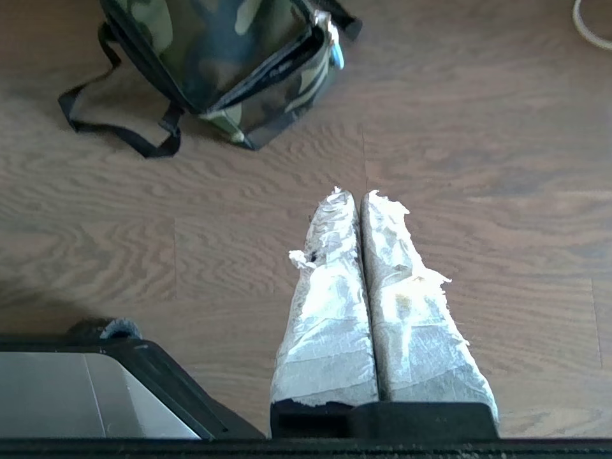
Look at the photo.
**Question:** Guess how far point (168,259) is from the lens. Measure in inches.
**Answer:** 25.5 in.

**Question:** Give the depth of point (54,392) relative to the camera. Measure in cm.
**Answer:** 38.0 cm.

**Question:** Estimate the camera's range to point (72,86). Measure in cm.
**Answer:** 69.5 cm.

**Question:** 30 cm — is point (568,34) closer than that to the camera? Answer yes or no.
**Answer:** No.

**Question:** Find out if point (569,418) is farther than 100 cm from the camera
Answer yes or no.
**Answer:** No.

